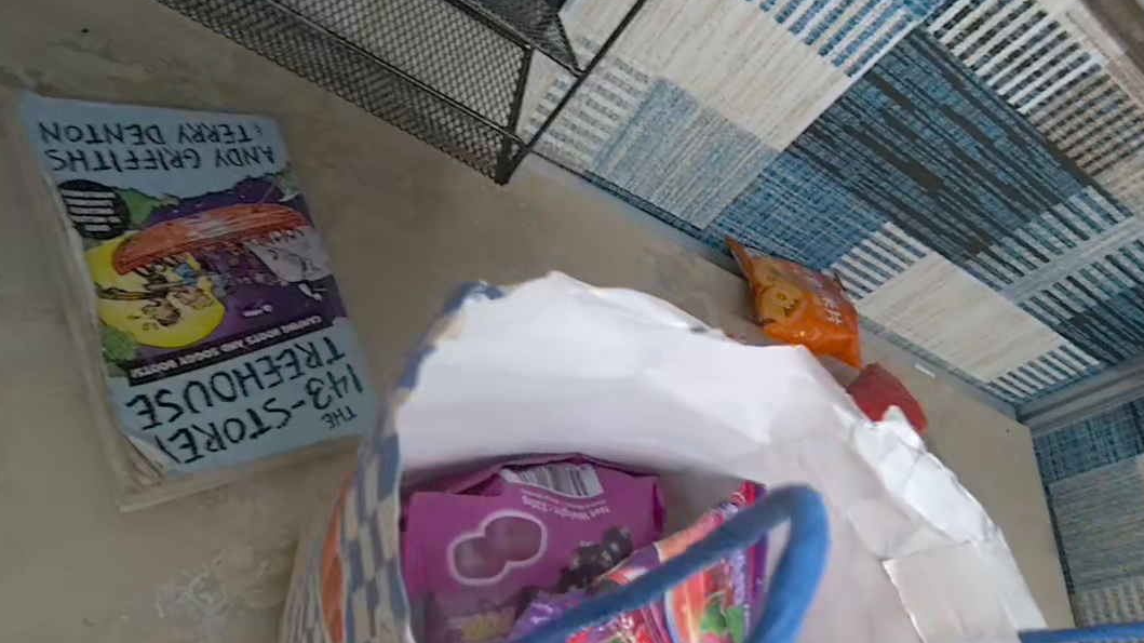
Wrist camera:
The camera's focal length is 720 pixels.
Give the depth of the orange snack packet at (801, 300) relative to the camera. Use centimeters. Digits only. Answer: 66.0
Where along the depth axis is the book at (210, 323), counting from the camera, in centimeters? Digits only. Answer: 37.4
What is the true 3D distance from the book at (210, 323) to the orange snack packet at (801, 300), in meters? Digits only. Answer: 0.460
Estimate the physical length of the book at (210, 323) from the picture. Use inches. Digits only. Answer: 7.8
